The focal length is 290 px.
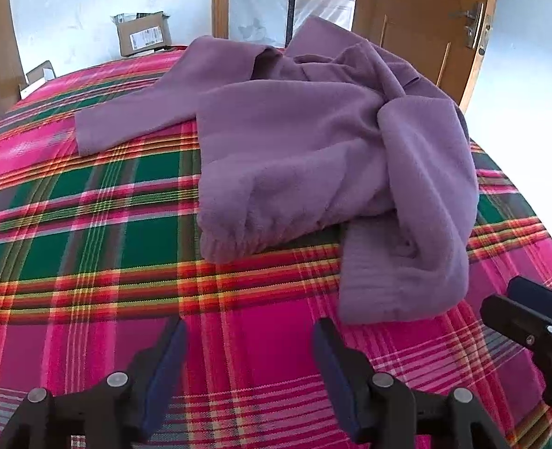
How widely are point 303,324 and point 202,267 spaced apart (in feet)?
0.199

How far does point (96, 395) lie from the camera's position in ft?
0.194

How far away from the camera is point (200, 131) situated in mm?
212

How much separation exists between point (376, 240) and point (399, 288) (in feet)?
0.124

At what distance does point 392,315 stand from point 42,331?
0.178m

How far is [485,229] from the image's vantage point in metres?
0.196

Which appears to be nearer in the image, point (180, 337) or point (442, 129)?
point (180, 337)

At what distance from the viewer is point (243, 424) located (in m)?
0.096

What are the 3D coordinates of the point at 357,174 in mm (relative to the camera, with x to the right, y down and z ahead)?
(46, -29, 156)

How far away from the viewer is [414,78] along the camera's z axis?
29.8cm

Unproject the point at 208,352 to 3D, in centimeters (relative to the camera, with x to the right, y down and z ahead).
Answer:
(-3.0, 5.7, 11.7)

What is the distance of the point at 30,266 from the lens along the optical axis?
0.438 ft

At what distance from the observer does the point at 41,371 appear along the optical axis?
3.62 inches

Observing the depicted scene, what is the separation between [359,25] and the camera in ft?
4.368

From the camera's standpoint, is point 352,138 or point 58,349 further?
point 352,138

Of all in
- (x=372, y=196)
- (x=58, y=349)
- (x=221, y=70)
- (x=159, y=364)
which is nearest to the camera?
(x=159, y=364)

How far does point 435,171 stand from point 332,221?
7.9 cm
